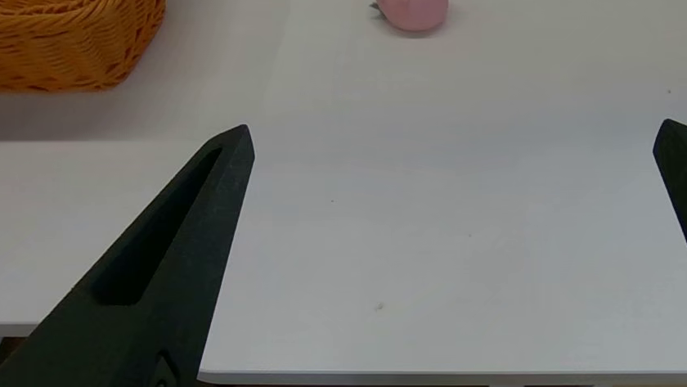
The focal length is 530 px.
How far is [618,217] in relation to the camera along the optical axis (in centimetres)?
29.3

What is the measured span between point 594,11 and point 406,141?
0.226m

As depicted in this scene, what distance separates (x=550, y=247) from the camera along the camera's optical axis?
28.6 centimetres

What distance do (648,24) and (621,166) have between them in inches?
6.77

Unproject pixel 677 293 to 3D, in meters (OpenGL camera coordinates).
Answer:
(0.175, -0.053, -0.260)

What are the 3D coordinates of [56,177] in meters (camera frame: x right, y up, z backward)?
(-0.179, 0.011, -0.354)

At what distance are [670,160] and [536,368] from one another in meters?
0.163

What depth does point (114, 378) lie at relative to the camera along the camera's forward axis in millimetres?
70

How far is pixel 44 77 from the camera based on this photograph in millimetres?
388

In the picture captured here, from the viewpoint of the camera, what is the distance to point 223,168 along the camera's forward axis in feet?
0.358

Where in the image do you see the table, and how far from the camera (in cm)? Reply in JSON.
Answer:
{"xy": [452, 231], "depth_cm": 29.9}

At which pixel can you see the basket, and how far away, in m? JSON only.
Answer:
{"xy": [43, 37], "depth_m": 0.343}

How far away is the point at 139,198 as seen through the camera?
337 mm

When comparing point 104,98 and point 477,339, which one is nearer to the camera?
point 477,339

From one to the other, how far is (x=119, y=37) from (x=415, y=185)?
234 millimetres

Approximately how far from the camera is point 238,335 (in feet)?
0.899

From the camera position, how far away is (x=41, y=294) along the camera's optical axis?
30.1cm

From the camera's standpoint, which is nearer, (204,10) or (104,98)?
(104,98)

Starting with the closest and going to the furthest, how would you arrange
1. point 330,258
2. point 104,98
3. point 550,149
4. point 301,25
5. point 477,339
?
point 477,339 → point 330,258 → point 550,149 → point 104,98 → point 301,25
